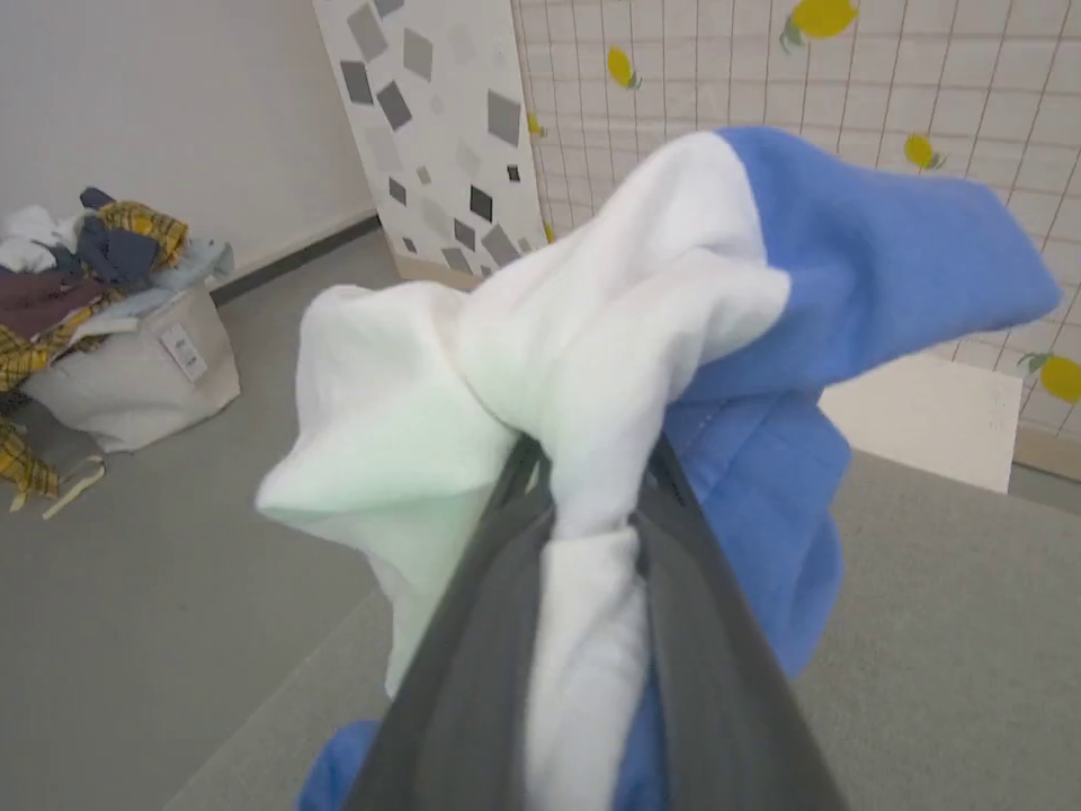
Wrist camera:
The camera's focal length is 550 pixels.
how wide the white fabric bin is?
222 millimetres

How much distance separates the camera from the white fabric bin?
991 millimetres

